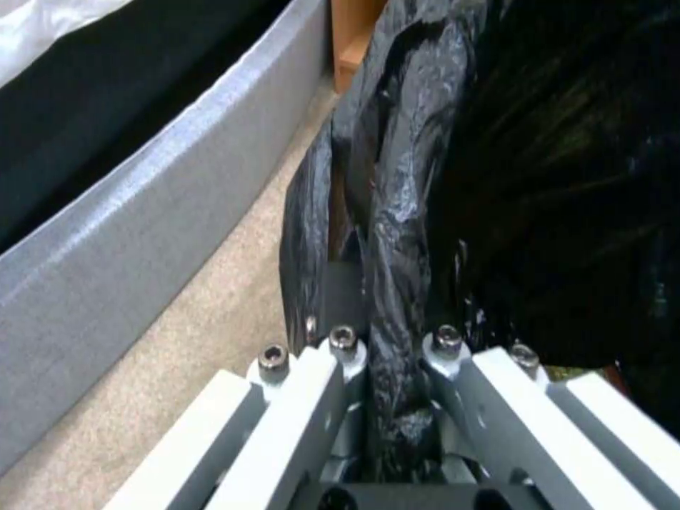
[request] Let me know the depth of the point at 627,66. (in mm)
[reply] Its depth is about 162 millimeters.
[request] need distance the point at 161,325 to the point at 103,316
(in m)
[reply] Straight line: 0.09 meters.
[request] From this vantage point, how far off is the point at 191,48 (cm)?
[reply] About 50 centimeters.
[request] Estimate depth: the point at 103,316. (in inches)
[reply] It's about 18 inches away.
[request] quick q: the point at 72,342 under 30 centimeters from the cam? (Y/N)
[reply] N.
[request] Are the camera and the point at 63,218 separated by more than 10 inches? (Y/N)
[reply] Y.
